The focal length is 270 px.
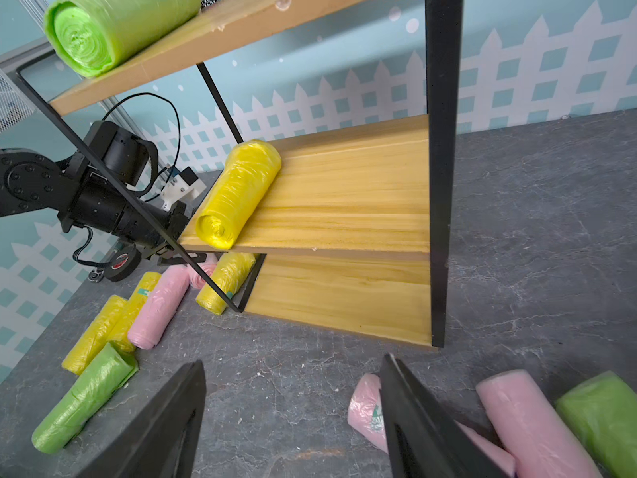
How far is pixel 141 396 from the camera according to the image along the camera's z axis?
1.286 ft

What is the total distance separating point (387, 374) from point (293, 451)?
0.289m

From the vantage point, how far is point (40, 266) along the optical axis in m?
0.576

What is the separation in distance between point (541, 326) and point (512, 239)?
0.388 feet

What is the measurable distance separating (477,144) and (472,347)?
1.232ft

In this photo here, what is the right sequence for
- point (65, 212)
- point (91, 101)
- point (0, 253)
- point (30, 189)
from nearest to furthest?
point (91, 101) → point (30, 189) → point (65, 212) → point (0, 253)

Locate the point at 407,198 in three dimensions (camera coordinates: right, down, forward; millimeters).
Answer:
(81, -36, 259)

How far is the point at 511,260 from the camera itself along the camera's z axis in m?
0.387

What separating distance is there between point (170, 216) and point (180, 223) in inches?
0.73

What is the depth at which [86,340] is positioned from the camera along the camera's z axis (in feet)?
1.413

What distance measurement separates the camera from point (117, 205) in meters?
0.323

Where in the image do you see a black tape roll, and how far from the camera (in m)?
(121, 265), 0.588 m

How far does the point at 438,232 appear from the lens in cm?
19.3

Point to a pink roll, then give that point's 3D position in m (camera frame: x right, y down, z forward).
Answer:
[366, 408], at (0.046, 0.158, 0.279)

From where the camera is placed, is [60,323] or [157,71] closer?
[157,71]

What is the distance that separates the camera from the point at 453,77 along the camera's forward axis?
12.3 cm

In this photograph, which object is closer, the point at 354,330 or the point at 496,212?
the point at 354,330

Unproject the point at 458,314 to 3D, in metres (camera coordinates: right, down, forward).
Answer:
(0.173, 0.087, 0.359)

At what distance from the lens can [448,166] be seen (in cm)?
15.6
